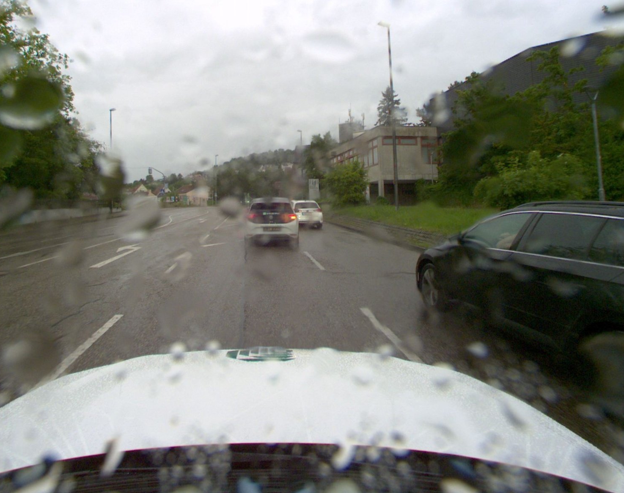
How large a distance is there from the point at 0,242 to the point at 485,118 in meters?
24.9

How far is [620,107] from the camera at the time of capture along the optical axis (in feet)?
72.5

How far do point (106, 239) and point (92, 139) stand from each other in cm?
2491

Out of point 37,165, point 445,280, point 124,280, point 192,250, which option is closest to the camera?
point 445,280

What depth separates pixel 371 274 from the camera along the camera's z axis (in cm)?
847

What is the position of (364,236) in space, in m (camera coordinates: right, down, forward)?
(1.90, -0.46, 16.48)

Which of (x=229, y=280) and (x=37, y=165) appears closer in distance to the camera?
(x=229, y=280)

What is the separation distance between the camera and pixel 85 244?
44.7ft

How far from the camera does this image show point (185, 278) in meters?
7.69

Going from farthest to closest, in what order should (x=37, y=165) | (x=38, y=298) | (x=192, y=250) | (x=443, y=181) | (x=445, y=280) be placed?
(x=443, y=181), (x=37, y=165), (x=192, y=250), (x=38, y=298), (x=445, y=280)

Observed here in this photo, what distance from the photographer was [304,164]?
58.3 m

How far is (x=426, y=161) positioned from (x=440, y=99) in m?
5.72

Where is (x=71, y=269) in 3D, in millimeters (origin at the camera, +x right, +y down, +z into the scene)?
(-5355, 524, 8592)

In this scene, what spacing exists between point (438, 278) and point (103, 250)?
10.0m

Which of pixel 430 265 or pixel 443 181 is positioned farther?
pixel 443 181

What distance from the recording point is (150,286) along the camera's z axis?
6.94 meters

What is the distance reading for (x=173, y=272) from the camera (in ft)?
26.8

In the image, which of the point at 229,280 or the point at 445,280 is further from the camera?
the point at 229,280

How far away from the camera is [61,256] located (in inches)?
410

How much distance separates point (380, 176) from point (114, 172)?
24780mm

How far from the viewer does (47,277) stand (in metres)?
7.65

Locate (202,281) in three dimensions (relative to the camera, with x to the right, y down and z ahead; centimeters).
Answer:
(-203, 63, 741)

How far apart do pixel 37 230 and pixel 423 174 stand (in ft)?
104
